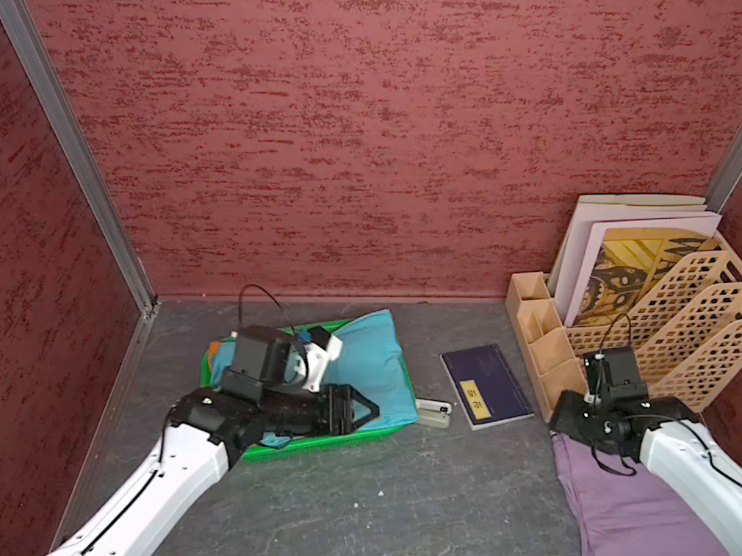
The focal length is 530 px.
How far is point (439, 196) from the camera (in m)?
1.053
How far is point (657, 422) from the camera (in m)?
0.596
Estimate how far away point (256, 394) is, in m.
0.599
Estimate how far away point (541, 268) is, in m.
1.177
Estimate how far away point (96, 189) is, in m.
1.014
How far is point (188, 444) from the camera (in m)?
0.523
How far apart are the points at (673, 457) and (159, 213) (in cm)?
100.8
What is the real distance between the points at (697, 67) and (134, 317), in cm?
121.9
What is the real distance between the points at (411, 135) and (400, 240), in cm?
23.9
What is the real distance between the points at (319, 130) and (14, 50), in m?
0.477
